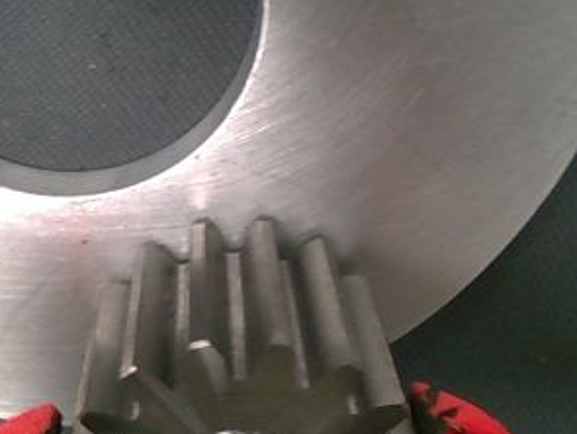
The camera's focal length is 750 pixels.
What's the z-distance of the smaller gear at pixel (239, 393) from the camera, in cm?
8.3 centimetres
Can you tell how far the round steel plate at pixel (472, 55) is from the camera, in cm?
9.5 centimetres
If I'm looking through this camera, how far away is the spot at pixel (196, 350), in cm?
8.1 centimetres
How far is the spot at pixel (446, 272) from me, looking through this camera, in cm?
11.1 centimetres
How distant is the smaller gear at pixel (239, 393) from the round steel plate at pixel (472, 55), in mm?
49 millimetres
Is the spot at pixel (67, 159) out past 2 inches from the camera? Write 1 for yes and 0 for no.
1
